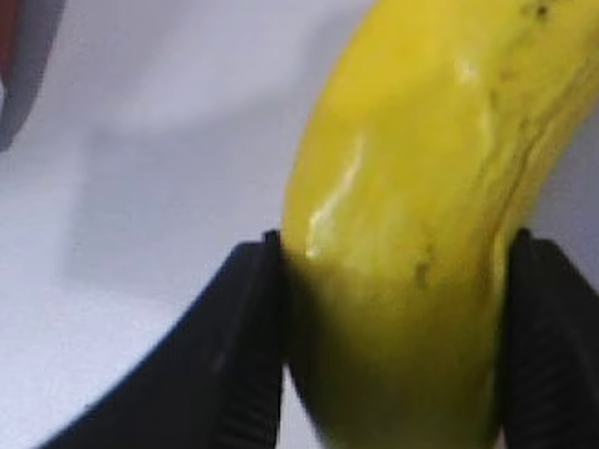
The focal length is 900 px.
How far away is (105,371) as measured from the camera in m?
0.15

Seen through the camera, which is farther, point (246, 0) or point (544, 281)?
point (246, 0)

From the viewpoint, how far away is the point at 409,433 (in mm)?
114

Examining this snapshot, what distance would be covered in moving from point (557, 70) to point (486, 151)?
0.01 m

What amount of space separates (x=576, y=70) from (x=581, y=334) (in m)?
0.03

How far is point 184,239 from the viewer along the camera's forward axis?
15.1 cm

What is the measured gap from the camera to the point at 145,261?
152mm

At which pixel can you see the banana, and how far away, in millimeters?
(543, 52), 102 millimeters

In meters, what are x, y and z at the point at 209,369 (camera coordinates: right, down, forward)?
(-0.008, 0.013, 0.089)

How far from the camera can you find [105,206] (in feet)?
0.51

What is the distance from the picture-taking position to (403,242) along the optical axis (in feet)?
0.35

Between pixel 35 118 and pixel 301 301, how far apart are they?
7.1cm

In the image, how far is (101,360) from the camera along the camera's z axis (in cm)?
15.1

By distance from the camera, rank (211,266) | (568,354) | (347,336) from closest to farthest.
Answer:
(568,354) < (347,336) < (211,266)

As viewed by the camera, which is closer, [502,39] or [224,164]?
[502,39]

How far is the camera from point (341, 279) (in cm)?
10.9

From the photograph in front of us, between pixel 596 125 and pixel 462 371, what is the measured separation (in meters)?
0.05

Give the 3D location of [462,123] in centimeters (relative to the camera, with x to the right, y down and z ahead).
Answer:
(1.9, -1.2, 10.3)
